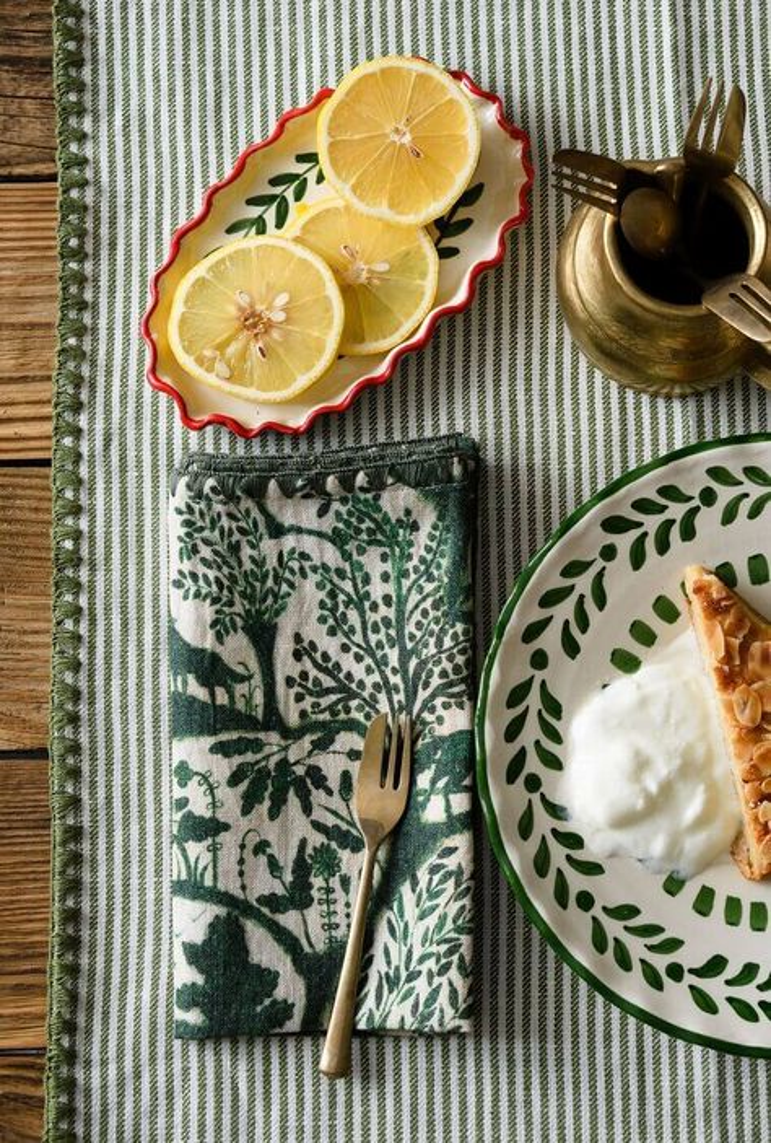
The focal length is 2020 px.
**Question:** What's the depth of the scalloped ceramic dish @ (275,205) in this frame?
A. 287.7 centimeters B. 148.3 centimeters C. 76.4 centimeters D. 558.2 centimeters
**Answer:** C

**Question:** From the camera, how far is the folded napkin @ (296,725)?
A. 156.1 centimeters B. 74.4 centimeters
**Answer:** B

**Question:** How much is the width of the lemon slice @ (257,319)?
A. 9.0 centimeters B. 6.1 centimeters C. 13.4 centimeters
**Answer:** B

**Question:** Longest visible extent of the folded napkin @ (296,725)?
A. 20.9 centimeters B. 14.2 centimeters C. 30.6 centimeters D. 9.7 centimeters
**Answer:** A

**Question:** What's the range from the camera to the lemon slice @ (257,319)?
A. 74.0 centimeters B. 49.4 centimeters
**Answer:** A

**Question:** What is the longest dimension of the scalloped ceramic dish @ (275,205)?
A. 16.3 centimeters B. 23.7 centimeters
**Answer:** A

